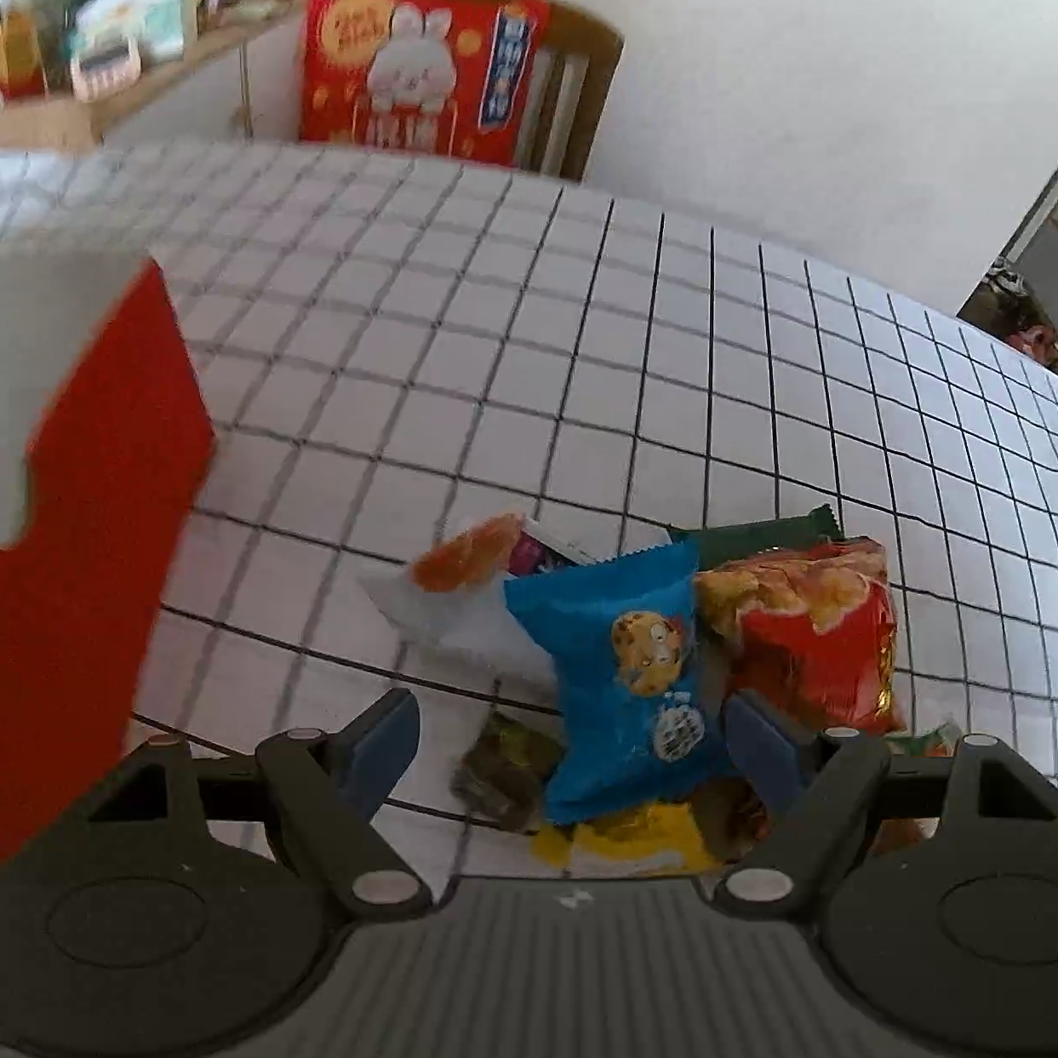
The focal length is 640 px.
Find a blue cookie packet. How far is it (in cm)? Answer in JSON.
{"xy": [640, 677], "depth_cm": 17.6}
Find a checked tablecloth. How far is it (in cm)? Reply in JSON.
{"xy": [752, 363], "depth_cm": 35.2}
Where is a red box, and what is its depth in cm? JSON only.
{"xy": [71, 593], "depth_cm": 15.3}
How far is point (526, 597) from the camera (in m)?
0.18
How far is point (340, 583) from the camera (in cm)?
24.1
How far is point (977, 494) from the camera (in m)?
0.34
